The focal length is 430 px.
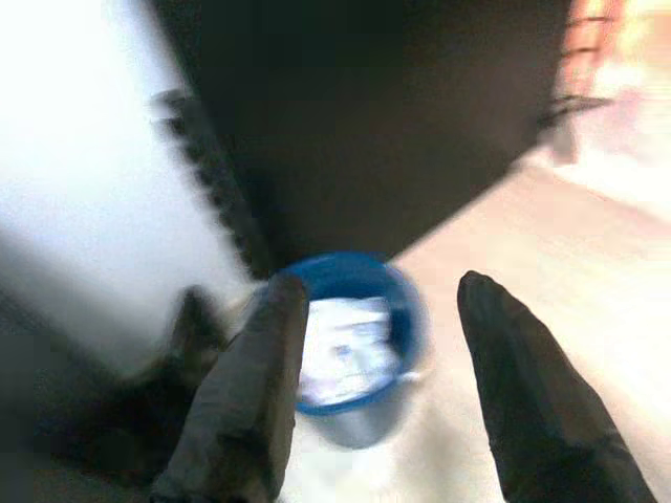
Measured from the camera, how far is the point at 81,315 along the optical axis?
0.783 metres

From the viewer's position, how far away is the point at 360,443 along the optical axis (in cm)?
79.0

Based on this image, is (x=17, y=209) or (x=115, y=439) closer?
(x=17, y=209)

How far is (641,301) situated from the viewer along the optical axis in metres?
0.863

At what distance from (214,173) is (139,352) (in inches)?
18.81

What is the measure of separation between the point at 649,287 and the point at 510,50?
0.571 metres

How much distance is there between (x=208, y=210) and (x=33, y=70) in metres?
0.325

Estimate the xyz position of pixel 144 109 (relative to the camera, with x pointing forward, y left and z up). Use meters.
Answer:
(0.625, 0.283, 0.205)

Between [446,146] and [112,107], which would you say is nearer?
[112,107]

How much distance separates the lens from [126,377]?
89.1 centimetres

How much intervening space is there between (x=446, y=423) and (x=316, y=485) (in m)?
0.270

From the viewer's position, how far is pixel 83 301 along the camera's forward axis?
30.31 inches

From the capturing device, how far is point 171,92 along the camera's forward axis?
1.809 ft

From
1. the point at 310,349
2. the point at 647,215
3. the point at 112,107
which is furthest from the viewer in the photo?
the point at 647,215

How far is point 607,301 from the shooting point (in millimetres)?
877

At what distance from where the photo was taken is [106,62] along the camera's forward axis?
56.8 cm

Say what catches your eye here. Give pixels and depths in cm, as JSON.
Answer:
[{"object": "bin", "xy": [351, 314], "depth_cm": 77.6}]

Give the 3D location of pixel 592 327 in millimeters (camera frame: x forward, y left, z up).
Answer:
(853, -514, -158)
